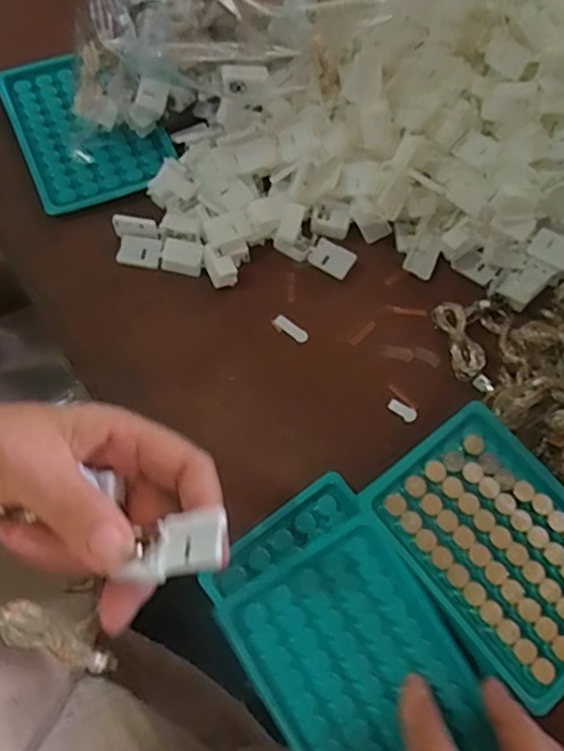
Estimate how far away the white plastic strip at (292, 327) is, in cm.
37.4
